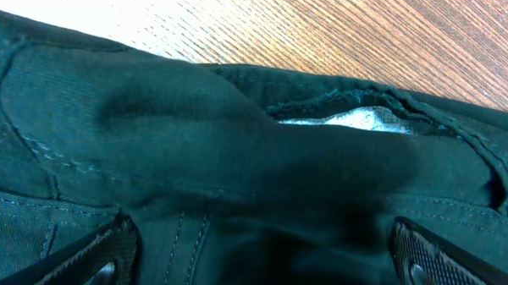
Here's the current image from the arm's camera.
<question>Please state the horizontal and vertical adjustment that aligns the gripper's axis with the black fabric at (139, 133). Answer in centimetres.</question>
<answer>left: 4.2 cm; up: 3.1 cm</answer>
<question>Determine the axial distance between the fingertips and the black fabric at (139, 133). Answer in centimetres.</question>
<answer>1.4 cm</answer>
